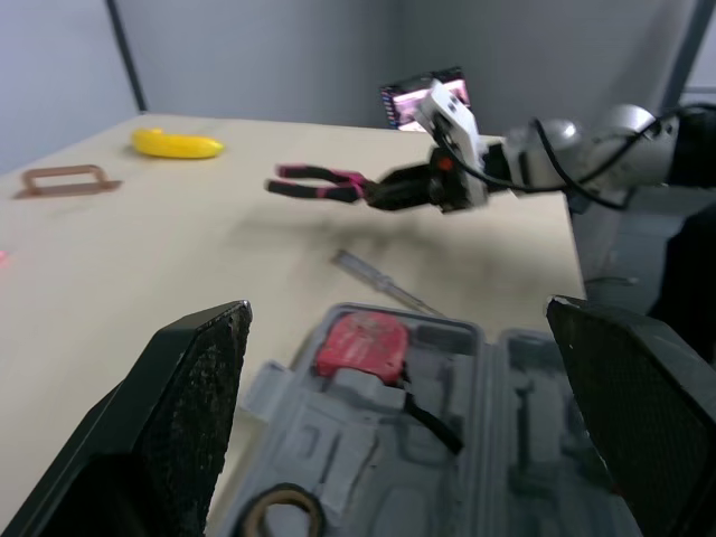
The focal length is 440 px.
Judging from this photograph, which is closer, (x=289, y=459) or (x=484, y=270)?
(x=289, y=459)

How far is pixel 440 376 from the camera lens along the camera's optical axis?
0.298m

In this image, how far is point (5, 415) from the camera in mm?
296

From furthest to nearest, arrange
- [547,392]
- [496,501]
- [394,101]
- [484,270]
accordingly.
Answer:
[394,101] > [484,270] > [547,392] > [496,501]

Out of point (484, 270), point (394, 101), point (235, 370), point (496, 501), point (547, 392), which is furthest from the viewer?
point (394, 101)

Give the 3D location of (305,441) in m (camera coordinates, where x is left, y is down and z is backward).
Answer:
(0.033, 0.103, -0.262)

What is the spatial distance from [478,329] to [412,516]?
0.137m

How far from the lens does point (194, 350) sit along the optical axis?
7.1 centimetres

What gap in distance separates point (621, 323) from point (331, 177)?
1.313 feet

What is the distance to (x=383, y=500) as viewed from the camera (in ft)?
0.764

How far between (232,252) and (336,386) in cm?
21.9

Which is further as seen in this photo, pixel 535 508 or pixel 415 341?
pixel 415 341

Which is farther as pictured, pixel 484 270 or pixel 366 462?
pixel 484 270

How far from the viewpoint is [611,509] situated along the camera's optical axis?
218mm

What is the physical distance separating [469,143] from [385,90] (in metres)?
0.601

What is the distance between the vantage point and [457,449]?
24.7cm

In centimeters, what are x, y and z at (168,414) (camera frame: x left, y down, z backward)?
(2.7, 2.1, -6.1)

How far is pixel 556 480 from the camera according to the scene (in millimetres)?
234

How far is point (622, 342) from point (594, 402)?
0.63 inches

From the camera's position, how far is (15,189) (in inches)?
23.87

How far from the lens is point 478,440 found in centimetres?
24.7

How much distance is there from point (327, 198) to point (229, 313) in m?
0.365

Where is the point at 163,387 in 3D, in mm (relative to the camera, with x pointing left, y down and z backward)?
(28, 17, -62)
